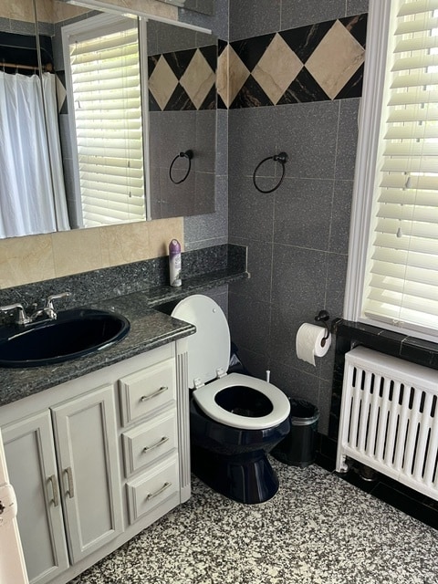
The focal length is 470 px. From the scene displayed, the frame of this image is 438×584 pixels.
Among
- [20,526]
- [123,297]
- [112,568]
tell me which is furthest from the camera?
[123,297]

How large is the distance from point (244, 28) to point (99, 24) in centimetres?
73

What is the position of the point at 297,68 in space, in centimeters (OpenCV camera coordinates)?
(34, -97, 202)

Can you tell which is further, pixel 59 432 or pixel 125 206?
pixel 125 206

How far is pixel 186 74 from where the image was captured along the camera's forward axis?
2139mm

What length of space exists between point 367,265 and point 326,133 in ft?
1.93

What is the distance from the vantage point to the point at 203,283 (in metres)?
2.26

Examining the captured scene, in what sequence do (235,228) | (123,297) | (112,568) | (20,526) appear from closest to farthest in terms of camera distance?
1. (20,526)
2. (112,568)
3. (123,297)
4. (235,228)

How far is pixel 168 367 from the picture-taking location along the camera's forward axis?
1.75 meters

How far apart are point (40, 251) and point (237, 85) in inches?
49.6

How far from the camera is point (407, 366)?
1.90m

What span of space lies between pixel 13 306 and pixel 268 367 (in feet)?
4.43

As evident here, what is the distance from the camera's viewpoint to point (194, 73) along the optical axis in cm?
216

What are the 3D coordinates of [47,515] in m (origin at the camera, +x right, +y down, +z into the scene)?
(-0.55, 0.72, 1.49)

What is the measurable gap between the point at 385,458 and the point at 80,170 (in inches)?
68.9

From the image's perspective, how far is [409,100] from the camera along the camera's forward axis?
1735 mm

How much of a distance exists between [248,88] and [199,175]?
47cm

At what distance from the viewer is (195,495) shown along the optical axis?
212cm

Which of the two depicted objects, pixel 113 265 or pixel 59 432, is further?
pixel 113 265

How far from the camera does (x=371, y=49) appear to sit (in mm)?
1768

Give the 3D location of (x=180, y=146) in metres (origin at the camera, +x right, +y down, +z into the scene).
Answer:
(-0.18, -0.69, 2.21)

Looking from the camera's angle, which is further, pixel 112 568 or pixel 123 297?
pixel 123 297

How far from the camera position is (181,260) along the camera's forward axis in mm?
2279
